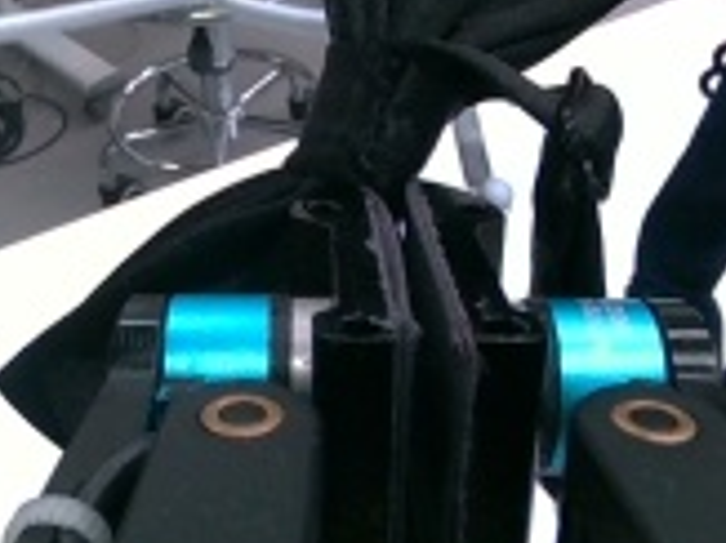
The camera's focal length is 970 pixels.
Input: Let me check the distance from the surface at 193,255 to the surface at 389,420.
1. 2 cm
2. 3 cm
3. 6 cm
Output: 2.
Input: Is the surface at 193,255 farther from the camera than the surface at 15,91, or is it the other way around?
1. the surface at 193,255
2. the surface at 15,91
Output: 2.
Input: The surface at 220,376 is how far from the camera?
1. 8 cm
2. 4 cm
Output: 1.
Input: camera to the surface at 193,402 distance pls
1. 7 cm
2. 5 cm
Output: 1.
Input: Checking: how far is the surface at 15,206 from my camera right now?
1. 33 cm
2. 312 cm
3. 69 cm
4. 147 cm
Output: 4.
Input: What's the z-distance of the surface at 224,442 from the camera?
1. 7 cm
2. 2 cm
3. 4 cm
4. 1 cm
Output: 1.
